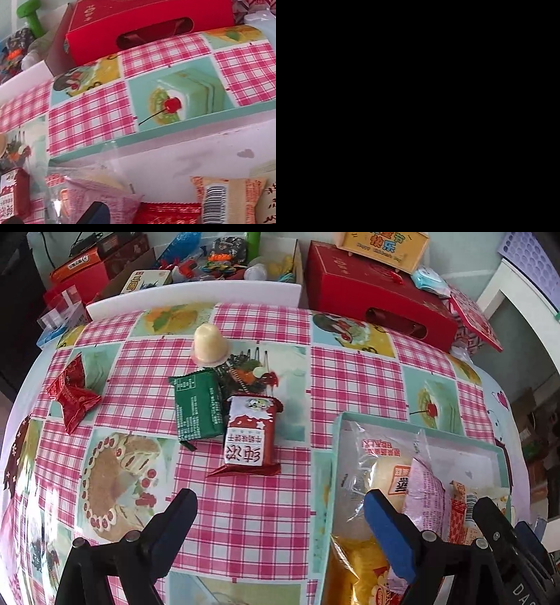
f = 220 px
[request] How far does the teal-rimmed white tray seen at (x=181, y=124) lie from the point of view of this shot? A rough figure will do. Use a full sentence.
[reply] In this image, the depth of the teal-rimmed white tray seen at (x=181, y=124) is roughly 0.21m.
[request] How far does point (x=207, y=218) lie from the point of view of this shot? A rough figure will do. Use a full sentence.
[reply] In this image, the depth of point (x=207, y=218) is roughly 0.14m.
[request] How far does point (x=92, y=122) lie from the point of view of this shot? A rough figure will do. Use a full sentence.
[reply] In this image, the depth of point (x=92, y=122) is roughly 0.28m.
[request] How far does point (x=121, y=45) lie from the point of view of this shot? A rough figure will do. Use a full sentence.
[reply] In this image, the depth of point (x=121, y=45) is roughly 0.41m.
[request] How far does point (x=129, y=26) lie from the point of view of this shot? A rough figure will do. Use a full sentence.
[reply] In this image, the depth of point (x=129, y=26) is roughly 0.40m.
